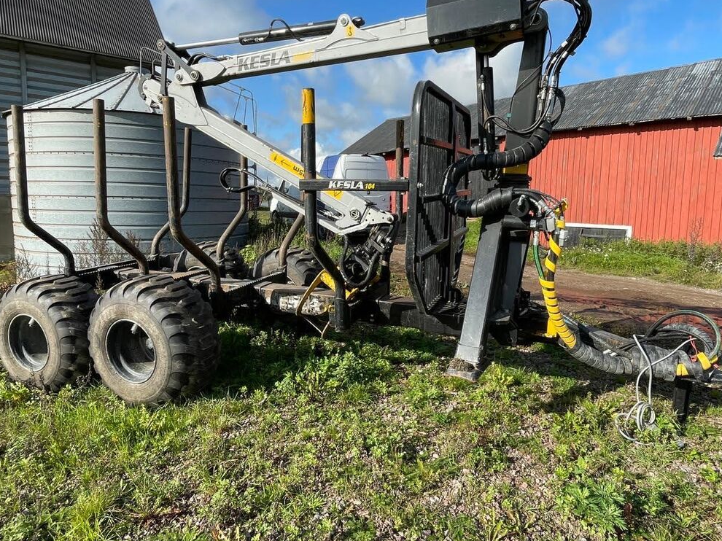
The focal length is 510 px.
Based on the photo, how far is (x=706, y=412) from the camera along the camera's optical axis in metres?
3.99

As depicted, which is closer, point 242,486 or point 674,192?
point 242,486

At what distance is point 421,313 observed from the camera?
3.92 m

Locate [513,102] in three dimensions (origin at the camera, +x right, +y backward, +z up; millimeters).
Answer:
(1124, -3733, 1245)

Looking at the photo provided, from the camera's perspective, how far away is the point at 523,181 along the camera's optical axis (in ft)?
13.0

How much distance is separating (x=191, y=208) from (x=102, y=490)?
23.7 feet

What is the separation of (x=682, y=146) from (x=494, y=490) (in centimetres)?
1423

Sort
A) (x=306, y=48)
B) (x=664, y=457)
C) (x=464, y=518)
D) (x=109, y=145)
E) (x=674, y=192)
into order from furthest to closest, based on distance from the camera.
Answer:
(x=674, y=192)
(x=109, y=145)
(x=306, y=48)
(x=664, y=457)
(x=464, y=518)

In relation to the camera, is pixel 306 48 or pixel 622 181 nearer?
pixel 306 48

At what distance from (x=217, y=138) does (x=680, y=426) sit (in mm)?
4934

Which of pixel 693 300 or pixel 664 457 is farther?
pixel 693 300

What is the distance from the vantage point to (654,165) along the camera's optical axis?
1433 cm

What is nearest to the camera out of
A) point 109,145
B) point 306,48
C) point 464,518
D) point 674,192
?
point 464,518

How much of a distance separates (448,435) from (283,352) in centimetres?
203

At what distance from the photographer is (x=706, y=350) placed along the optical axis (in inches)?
148

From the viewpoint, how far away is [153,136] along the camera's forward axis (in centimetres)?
889

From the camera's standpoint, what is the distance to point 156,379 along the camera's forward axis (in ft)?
12.7

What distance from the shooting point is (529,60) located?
3.63m

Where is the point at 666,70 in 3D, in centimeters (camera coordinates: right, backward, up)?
(1010, -1662, 663)

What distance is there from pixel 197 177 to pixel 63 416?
6458mm

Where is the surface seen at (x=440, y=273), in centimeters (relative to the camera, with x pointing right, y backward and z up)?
(66, -425, -2)

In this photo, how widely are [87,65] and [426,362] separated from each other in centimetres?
1367

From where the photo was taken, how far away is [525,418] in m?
3.87
